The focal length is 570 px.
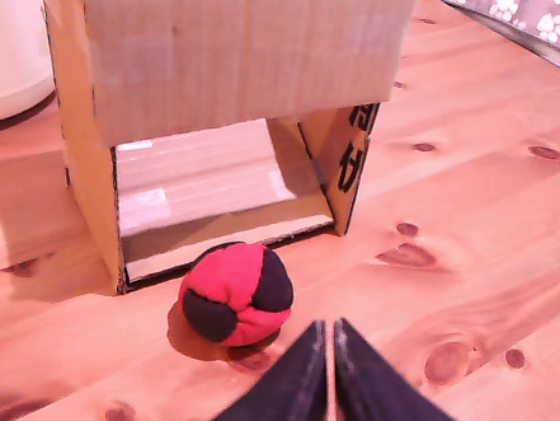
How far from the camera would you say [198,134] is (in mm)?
366

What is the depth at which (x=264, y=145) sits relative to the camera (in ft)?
1.237

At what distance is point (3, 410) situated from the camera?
0.272 metres

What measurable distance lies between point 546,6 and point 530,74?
95mm

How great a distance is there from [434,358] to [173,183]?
183 mm

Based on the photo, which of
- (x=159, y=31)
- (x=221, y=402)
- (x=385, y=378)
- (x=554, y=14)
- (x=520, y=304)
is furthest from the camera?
(x=554, y=14)

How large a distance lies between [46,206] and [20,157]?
0.188 feet

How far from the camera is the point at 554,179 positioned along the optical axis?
0.462 m

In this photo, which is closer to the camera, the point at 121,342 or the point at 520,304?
the point at 121,342

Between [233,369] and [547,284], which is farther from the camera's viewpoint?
[547,284]

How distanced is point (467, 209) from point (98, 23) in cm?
29.8

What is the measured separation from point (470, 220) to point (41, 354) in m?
0.290

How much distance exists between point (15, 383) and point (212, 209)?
0.139m

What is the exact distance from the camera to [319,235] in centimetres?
38.1

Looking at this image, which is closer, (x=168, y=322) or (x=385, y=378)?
(x=385, y=378)

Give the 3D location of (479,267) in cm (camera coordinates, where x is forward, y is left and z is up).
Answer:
(37.5, -13.2, -3.8)

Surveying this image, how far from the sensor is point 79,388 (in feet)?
0.929

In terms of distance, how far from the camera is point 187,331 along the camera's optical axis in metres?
0.314

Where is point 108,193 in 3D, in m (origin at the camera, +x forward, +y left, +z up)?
(0.284, 0.083, 0.008)

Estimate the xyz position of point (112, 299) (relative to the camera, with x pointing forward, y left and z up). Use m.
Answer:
(0.325, 0.093, -0.050)

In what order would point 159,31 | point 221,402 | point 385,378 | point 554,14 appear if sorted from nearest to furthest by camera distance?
point 385,378
point 159,31
point 221,402
point 554,14

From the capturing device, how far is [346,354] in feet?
0.355

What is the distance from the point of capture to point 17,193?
38.0 cm
